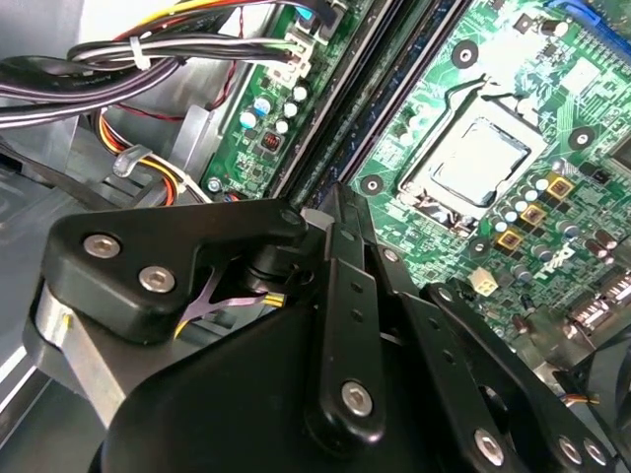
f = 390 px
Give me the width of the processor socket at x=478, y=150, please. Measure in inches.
2
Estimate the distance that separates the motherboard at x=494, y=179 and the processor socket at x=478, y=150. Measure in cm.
2
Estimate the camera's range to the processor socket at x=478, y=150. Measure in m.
0.19
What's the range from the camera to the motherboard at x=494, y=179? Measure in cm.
20
